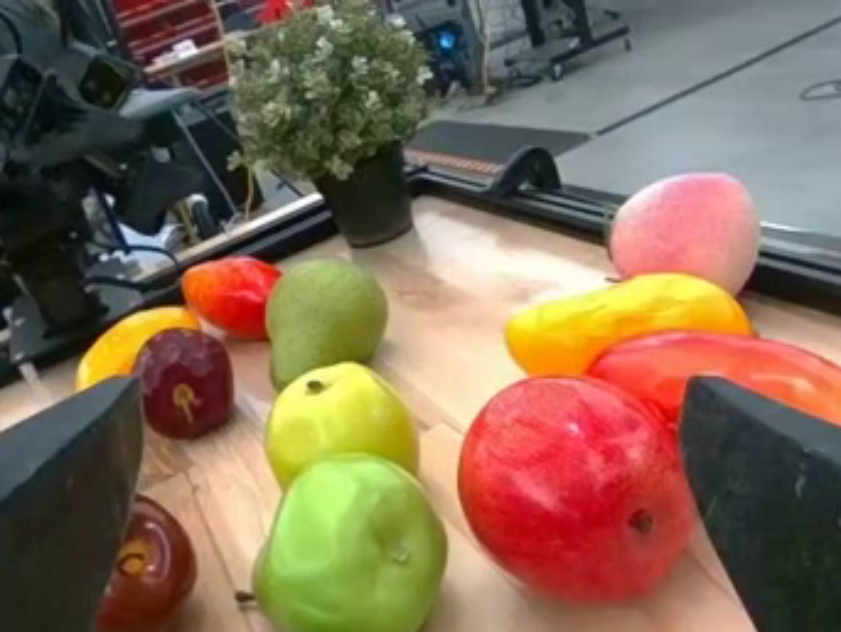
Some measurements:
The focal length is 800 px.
For the pink peach, what's the left/right correction for the gripper?
Answer: Maybe 17.2 cm right.
How much should the end effector move right or left, up or down, and forward or back to get to the red apple located at (574, 495)?
Answer: 6.9 cm right, 10.7 cm down and 12.8 cm forward.
What is the forward (approach-axis) distance from the jaw tips to the pink peach?
Answer: Around 30.3 cm to go.
